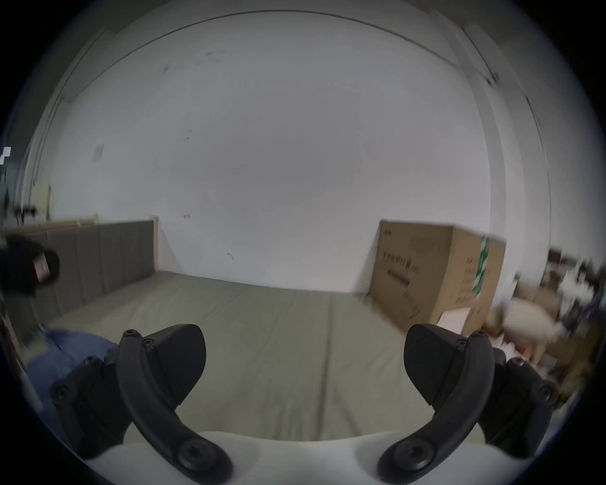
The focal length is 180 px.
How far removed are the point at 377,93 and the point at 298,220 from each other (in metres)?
1.12

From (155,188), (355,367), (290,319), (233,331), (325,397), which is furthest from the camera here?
(155,188)

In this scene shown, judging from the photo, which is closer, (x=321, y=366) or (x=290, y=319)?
(x=321, y=366)

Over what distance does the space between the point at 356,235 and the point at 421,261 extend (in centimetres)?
48.6

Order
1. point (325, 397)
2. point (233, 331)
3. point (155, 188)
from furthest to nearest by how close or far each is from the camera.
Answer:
point (155, 188)
point (233, 331)
point (325, 397)

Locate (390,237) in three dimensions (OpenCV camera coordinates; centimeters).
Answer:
(50.8, -2.9, 96.2)

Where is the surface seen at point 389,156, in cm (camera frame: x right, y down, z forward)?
(58.3, -57.7, 102.4)

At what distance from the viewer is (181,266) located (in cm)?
104.1

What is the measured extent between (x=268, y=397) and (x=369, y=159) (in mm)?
1260

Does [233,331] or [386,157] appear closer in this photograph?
[233,331]

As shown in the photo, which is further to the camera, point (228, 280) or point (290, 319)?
point (228, 280)

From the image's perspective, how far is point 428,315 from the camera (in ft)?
1.84

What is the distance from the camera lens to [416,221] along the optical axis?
3.622 feet

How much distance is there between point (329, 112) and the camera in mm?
962

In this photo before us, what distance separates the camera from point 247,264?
1075 millimetres

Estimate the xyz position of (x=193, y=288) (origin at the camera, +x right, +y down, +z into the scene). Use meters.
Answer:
(-0.601, 0.253, 0.854)

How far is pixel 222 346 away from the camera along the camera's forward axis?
0.48 m

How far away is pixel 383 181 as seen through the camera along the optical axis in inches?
41.41

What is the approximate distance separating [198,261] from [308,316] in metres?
0.80

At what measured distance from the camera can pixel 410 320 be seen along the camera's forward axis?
2.167 feet

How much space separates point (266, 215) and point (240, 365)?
0.81 meters

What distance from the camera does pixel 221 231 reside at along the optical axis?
1.04m

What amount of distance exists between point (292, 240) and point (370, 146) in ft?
2.62
